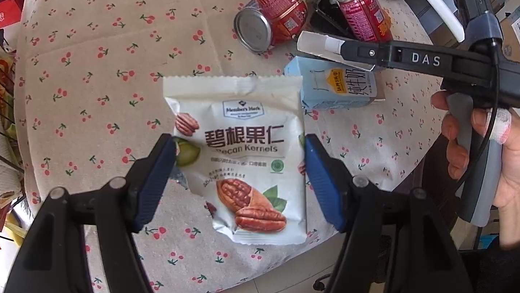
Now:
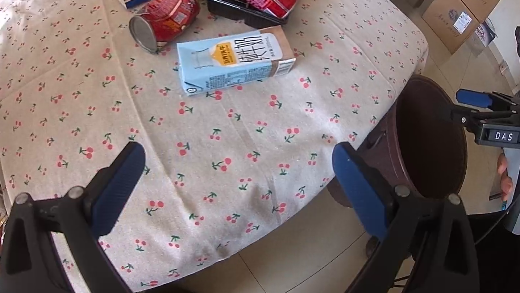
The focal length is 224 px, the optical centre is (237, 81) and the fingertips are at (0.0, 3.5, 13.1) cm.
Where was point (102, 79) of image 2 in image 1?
[192, 66]
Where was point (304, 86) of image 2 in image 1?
[378, 123]
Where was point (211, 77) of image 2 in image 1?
[324, 101]
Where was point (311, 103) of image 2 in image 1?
[382, 139]
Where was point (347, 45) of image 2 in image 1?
[409, 91]
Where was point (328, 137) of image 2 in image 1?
[387, 171]
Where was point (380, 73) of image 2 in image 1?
[426, 122]
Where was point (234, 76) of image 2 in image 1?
[339, 104]
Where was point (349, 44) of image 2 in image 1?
[410, 90]
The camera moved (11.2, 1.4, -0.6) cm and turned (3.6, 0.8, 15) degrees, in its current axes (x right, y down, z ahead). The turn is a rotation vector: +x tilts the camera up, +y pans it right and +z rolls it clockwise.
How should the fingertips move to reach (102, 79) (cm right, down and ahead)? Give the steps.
In image 1: (192, 66)
Lens distortion: too large to triangulate
Estimated depth ≈ 23.0 cm
Right of the camera ≈ -16.1 cm
Down from the camera ≈ -0.3 cm
From the fingertips = (right, down, depth) - fingertips = (-16.1, -0.3, 23.0) - (0.0, 3.5, 13.1) = (-16.1, -3.8, 9.9) cm
Would the fingertips close on that exact spot? no
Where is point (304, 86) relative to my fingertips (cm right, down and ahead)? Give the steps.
In image 1: (378, 123)
Lens distortion: too large to triangulate
Estimated depth ≈ 25.0 cm
Right of the camera ≈ 7.7 cm
Down from the camera ≈ 0.6 cm
From the fingertips = (right, down, depth) - fingertips = (7.7, 0.6, 25.0) - (0.0, 3.5, 13.1) = (7.7, -2.9, 11.9) cm
Would the fingertips close on that exact spot? no
